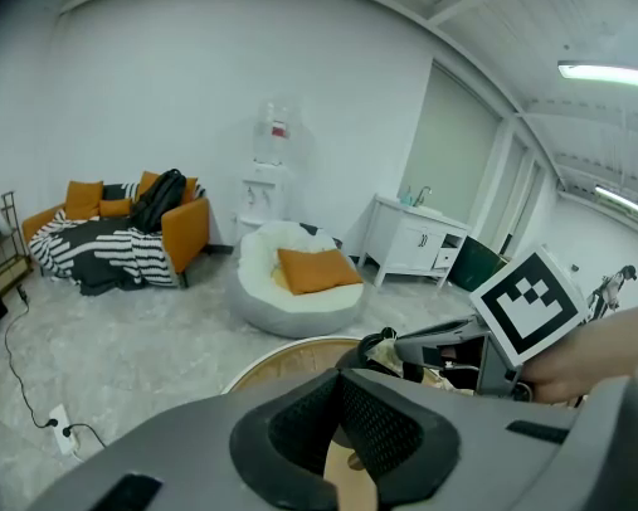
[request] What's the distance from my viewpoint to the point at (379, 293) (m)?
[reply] ~1.59 m
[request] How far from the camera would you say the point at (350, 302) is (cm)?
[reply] ~111 cm
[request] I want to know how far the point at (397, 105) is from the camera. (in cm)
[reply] ~147 cm
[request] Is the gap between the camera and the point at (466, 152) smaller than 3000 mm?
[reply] Yes
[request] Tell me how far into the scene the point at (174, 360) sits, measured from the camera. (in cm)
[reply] ~71 cm
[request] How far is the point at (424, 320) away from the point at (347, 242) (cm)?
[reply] ~108 cm
